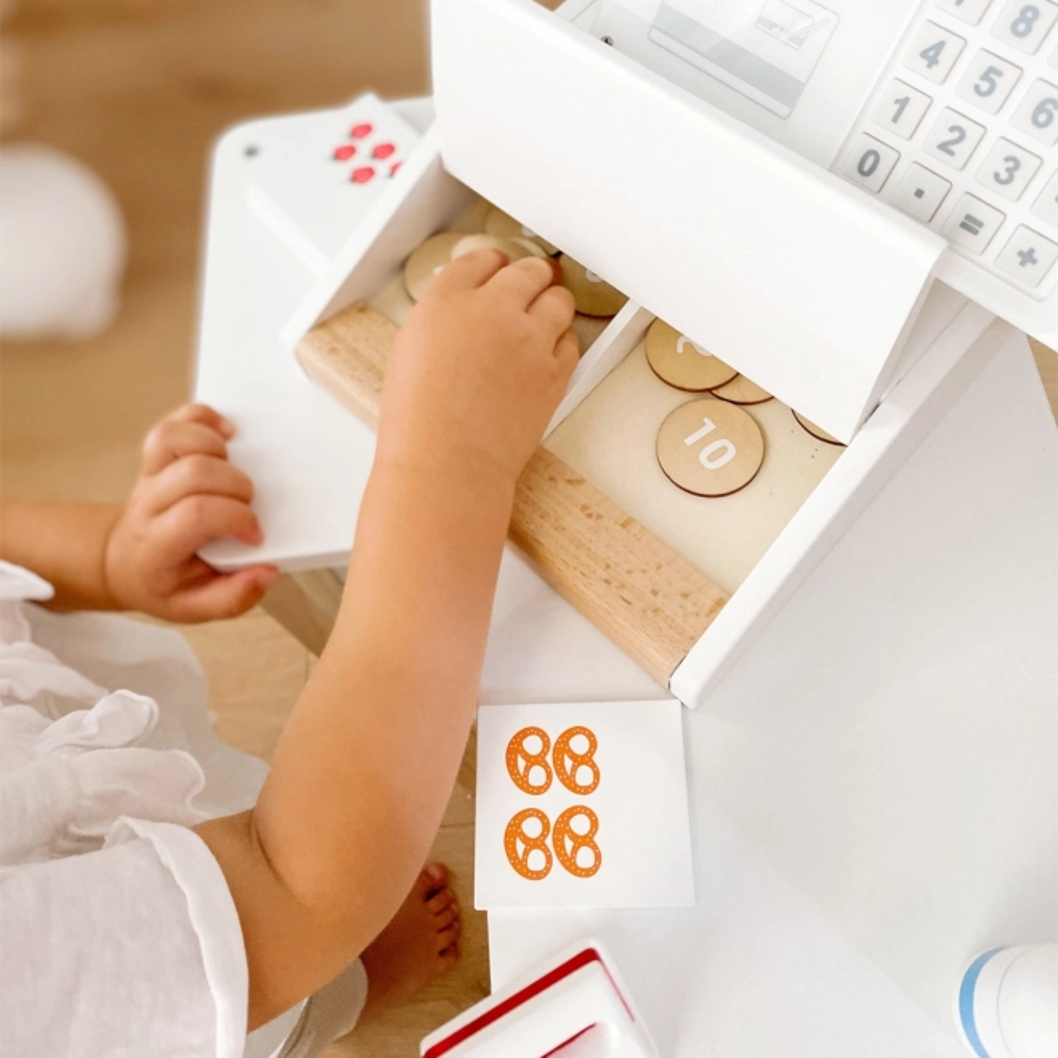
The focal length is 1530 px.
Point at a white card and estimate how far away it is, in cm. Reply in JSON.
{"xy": [582, 807], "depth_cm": 46.6}
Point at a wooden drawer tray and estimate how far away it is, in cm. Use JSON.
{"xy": [621, 484], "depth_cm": 48.3}
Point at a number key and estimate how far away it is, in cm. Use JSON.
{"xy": [933, 52], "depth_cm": 39.9}
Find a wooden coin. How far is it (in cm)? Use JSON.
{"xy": [710, 448], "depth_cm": 48.0}
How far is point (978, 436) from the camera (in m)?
0.51
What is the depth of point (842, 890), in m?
0.45
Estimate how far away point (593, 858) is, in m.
0.46
